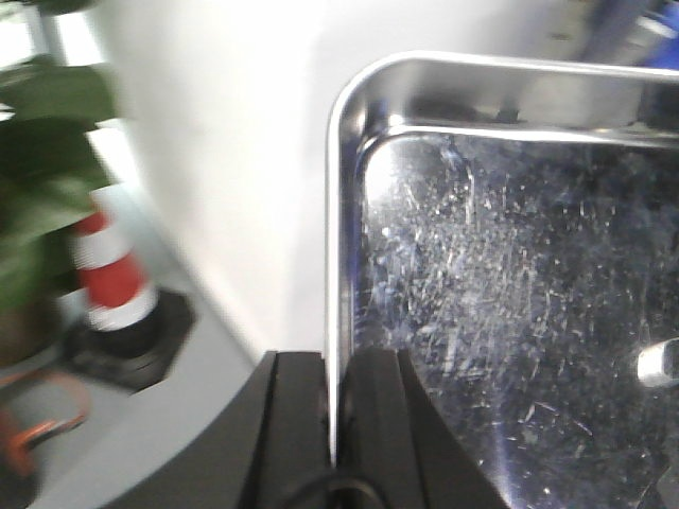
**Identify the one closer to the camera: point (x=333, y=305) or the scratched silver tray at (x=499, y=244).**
Point (x=333, y=305)

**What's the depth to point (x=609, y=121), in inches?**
8.1 inches

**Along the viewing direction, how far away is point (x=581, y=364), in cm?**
17.1 centimeters

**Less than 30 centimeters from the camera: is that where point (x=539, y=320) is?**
Yes

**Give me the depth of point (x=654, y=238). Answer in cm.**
20.4 centimeters

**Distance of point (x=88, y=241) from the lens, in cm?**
102.7 centimeters

